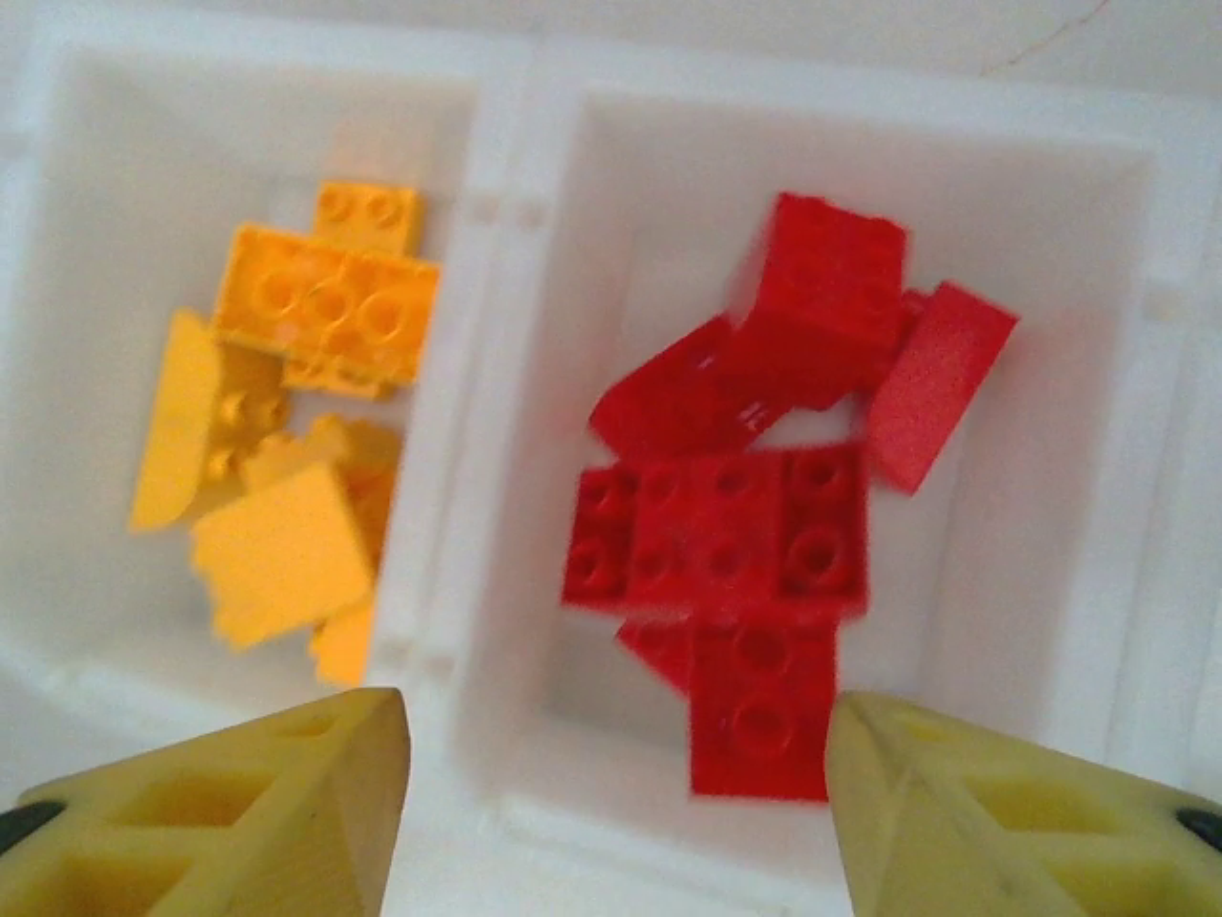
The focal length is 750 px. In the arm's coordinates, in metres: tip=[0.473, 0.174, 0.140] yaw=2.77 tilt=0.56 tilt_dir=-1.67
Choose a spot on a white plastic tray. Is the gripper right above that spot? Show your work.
White plastic tray: pixel (501, 230)
Where the gripper would land: (678, 621)
Error right in the image ≈ -0.030 m
Error up in the image ≈ 0.080 m
Image right, in the arm's axes = (cos(yaw), sin(yaw)) = (cos(2.77), sin(2.77)) = (-0.932, 0.363)
Image up, in the arm's axes = (-sin(yaw), cos(yaw)) = (-0.363, -0.932)
Move = error right × image right + error up × image up = -0.030 × (-0.932, 0.363) + 0.080 × (-0.363, -0.932) = (-0.001, -0.085) m
Target = tip + move = (0.473, 0.174) + (-0.001, -0.085) = (0.472, 0.089) m
Distance to move = √((-0.001)² + (-0.085)²) = 0.085 m
Lined up (within 0.02 m)? 0.085 ≥ 0.02, so no
